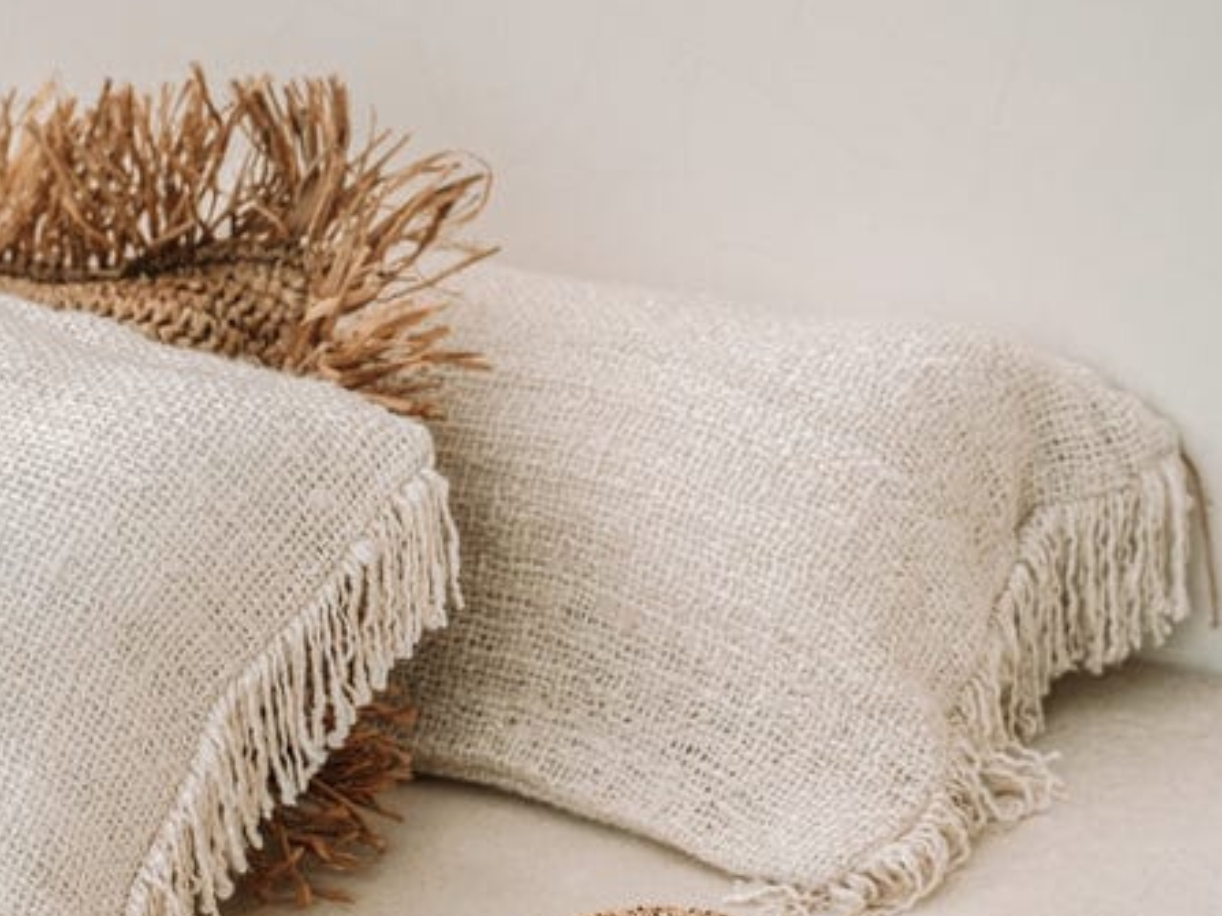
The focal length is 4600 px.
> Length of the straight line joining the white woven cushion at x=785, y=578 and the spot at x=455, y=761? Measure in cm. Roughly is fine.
About 22 cm
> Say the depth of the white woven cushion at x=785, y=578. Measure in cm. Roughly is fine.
About 239 cm
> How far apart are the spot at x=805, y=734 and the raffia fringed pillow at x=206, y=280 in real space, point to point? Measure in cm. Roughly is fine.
About 41 cm
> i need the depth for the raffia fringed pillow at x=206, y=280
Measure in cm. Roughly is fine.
About 247 cm
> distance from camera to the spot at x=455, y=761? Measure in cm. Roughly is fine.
About 251 cm
